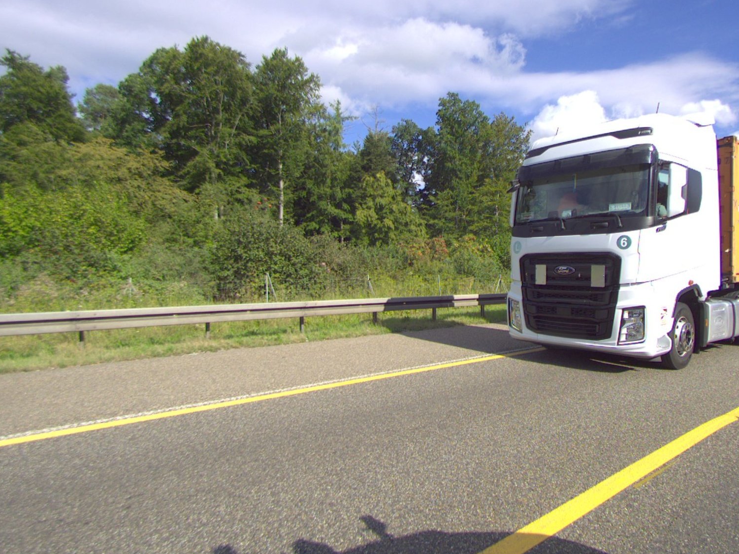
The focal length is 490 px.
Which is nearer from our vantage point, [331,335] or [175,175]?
[331,335]

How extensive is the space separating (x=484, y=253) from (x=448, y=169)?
150 ft

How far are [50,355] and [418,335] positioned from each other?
21.2 feet

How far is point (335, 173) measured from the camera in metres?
73.2

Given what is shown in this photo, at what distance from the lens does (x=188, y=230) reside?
71.2ft

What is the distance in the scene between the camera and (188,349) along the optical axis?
28.2 ft

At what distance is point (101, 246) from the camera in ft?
63.7

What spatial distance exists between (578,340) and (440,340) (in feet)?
10.4

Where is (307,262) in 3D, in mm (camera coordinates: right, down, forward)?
(-2305, -538, 18563)

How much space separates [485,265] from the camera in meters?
26.7

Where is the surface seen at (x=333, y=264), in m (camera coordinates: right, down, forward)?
(-1.41, -0.48, 19.70)

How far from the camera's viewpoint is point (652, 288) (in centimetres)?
647

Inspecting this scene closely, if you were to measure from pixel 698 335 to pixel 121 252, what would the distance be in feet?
63.6

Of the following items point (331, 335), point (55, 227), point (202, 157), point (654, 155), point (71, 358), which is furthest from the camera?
point (202, 157)

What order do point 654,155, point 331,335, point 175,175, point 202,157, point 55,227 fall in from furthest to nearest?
1. point 175,175
2. point 202,157
3. point 55,227
4. point 331,335
5. point 654,155

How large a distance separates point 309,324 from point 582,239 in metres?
7.21

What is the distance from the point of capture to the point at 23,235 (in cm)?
1667

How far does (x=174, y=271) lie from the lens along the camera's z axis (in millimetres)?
20814

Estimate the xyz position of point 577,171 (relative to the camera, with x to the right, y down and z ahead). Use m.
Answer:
(3.35, -1.62, 7.61)

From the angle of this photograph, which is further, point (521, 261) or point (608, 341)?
point (521, 261)

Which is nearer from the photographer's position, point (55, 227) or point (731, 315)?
point (731, 315)

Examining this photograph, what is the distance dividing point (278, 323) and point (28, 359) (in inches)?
208

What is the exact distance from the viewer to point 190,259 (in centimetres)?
1946
